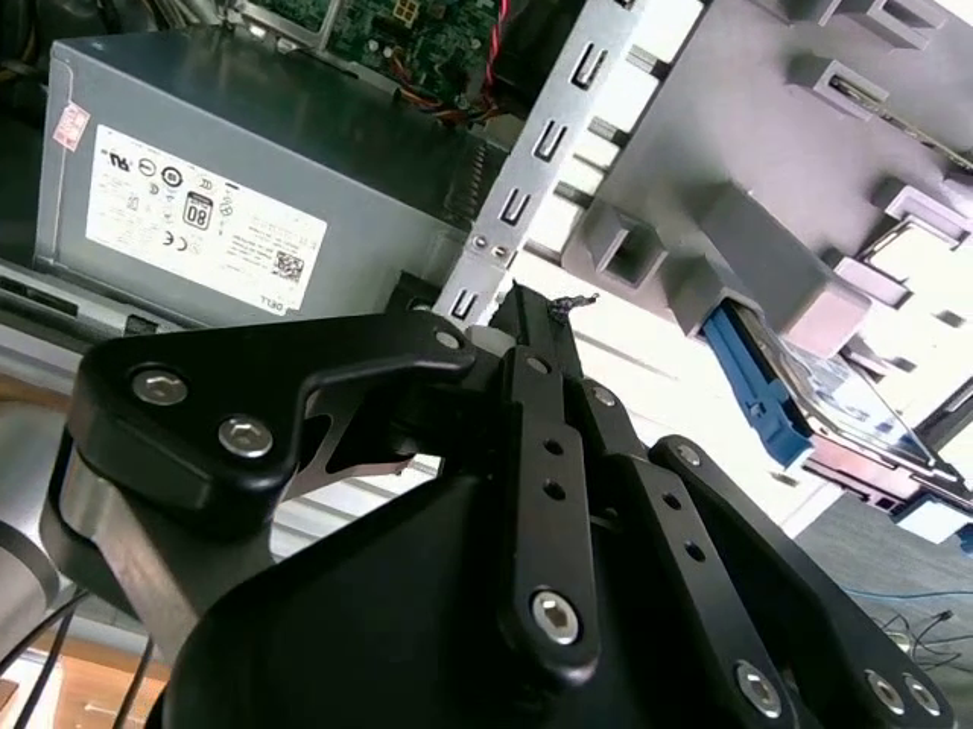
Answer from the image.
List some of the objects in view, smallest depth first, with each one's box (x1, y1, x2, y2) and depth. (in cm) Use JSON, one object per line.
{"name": "grey power supply unit", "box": [35, 27, 503, 325], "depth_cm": 19.7}
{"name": "green circuit board", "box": [328, 0, 499, 105], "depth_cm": 29.9}

